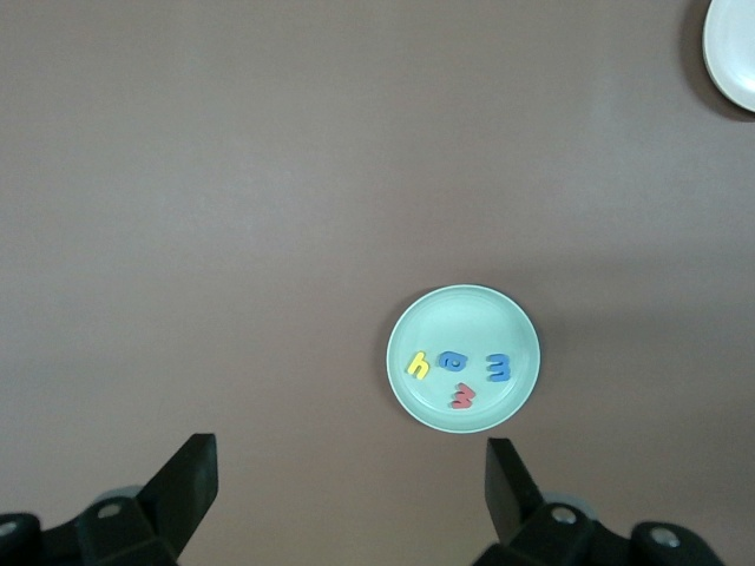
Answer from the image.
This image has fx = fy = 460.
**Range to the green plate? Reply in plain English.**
0.609 meters.

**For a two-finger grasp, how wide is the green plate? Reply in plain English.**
I'd say 0.198 meters.

